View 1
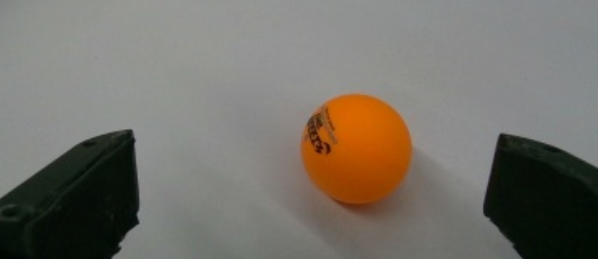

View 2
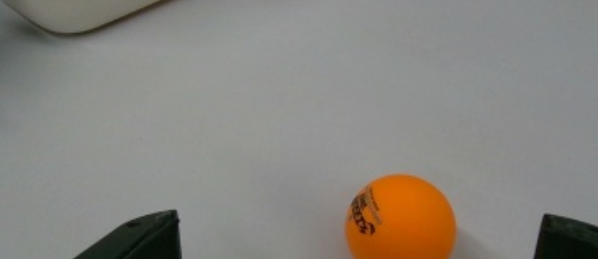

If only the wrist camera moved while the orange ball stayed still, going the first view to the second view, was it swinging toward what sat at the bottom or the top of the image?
The top.
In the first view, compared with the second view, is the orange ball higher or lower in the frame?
Higher.
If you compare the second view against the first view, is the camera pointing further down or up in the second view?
Up.
